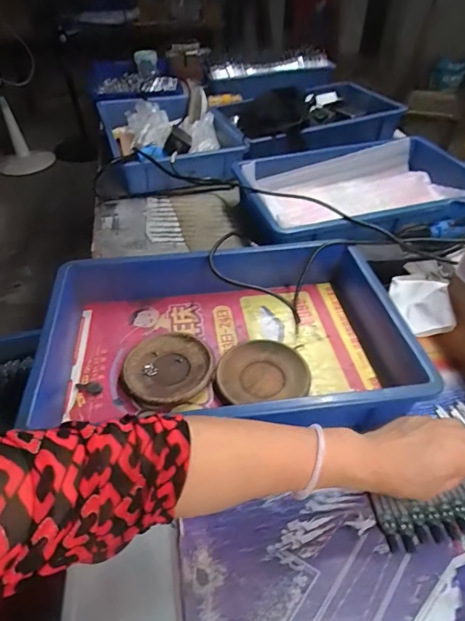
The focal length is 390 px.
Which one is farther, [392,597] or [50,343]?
[50,343]

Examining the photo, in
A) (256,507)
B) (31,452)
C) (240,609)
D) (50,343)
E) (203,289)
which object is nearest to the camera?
(31,452)

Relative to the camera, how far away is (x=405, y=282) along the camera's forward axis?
0.59 meters

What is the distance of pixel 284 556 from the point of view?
360mm

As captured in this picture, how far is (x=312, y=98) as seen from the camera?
1.05 metres

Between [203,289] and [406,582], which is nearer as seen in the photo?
[406,582]

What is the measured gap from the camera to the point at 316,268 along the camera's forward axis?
61.9cm

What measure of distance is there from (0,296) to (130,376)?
1.28 m

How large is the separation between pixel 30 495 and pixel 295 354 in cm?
35.9

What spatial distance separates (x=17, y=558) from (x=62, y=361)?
0.31 metres

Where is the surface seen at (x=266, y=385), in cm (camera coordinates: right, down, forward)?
(4.2, 9.4, 48.8)

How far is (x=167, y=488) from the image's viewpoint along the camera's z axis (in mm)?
281

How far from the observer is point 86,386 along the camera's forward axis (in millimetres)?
487

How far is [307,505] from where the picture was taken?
0.39 meters

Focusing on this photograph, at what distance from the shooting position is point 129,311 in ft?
1.92

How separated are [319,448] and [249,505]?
0.12m

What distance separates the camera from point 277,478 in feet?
1.04

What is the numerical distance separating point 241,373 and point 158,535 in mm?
206

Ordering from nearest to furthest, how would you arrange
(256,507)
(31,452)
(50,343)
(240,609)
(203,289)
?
(31,452), (240,609), (256,507), (50,343), (203,289)

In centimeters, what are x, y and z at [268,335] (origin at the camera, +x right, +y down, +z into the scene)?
(5.1, 3.5, 55.4)

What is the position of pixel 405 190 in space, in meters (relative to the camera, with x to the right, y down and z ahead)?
(0.360, -0.250, 0.843)

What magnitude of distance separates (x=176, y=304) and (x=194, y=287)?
3.9cm
